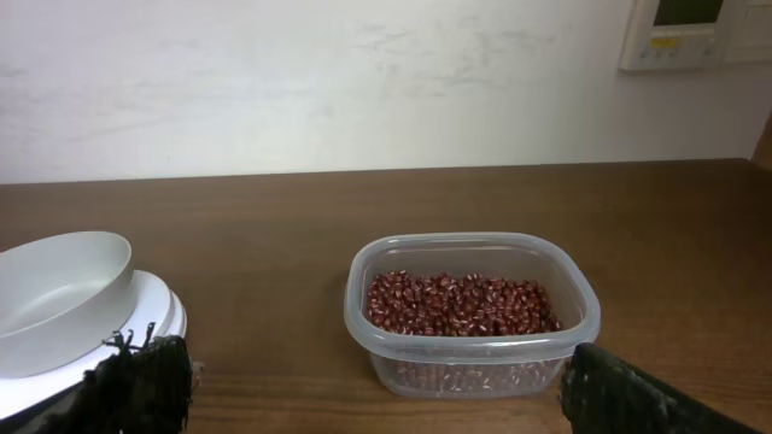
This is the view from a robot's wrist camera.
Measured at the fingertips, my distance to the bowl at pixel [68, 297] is 0.342 metres.
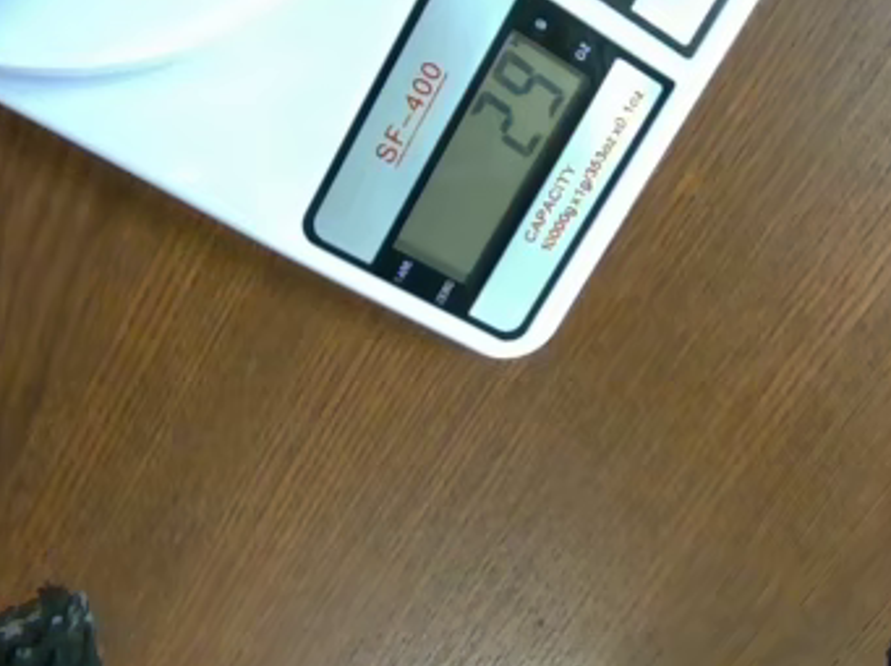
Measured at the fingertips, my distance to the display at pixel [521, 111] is 0.120 metres.
